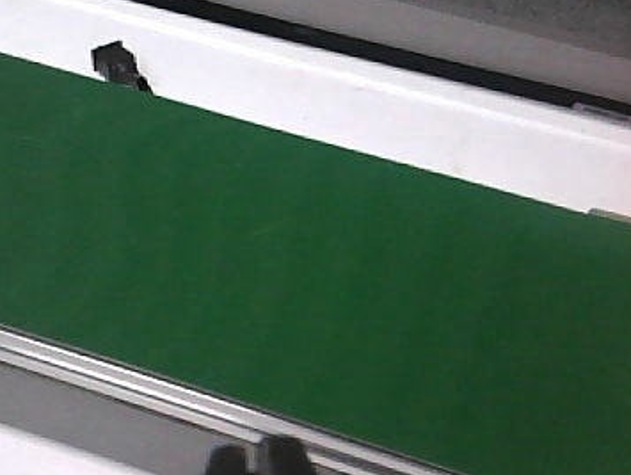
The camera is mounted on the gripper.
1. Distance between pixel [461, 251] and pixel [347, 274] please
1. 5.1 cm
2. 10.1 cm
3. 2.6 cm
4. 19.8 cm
1
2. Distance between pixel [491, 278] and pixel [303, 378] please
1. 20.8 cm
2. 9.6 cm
2
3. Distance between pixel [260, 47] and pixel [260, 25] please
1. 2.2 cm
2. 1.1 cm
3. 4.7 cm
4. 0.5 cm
1
